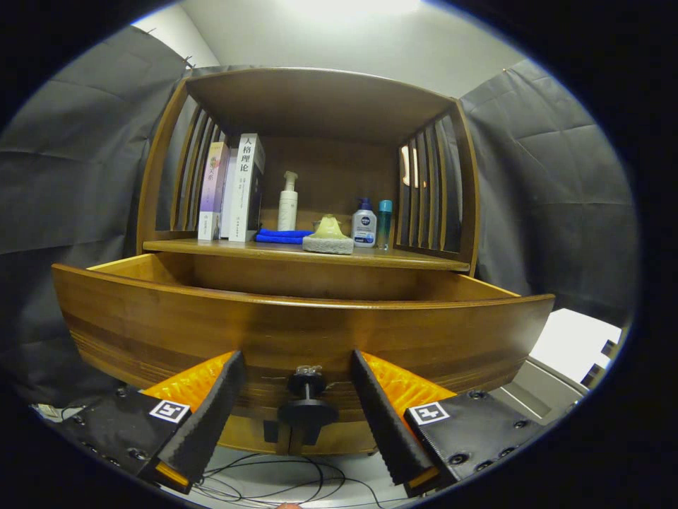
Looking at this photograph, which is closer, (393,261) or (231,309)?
(231,309)

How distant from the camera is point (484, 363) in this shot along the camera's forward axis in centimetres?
16.5

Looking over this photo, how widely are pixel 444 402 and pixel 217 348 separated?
0.140m

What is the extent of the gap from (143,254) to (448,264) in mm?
466

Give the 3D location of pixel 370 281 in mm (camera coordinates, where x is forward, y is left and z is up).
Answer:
(433, -60, -58)

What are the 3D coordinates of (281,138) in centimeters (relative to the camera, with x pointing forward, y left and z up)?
(58.7, 15.5, 39.5)

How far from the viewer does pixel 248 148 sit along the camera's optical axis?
39.6 centimetres

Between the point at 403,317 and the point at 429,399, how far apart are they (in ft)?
0.228

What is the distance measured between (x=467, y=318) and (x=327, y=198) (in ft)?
1.783

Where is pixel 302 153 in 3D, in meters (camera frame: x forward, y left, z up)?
(0.603, 0.095, 0.334)

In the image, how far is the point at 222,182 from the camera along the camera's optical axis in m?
0.410

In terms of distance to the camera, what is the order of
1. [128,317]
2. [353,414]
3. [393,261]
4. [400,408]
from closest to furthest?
[400,408], [128,317], [353,414], [393,261]

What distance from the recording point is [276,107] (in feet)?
1.347

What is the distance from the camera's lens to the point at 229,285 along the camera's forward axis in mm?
394

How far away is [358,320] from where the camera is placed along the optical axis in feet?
0.458

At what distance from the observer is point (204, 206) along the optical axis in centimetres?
38.4

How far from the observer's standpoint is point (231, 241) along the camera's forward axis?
1.325 feet

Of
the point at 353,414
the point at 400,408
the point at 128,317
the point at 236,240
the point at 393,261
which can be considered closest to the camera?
the point at 400,408

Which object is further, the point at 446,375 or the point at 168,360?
the point at 446,375

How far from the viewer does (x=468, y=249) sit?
33.8 cm

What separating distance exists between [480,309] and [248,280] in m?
0.371

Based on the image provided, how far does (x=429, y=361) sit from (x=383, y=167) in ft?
2.083
